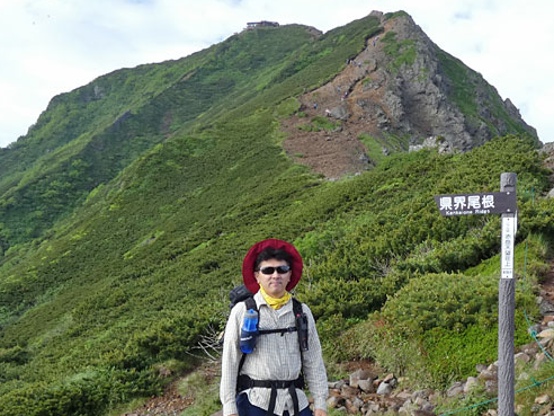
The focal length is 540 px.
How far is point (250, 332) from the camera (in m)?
4.33
